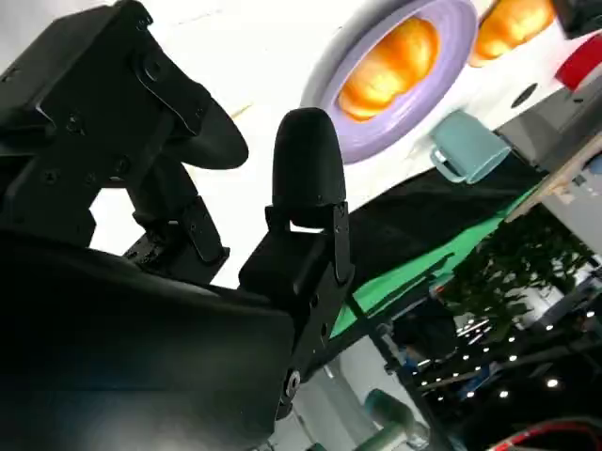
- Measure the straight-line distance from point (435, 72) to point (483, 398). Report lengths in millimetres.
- 5770mm
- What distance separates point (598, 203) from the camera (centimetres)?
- 181.0cm
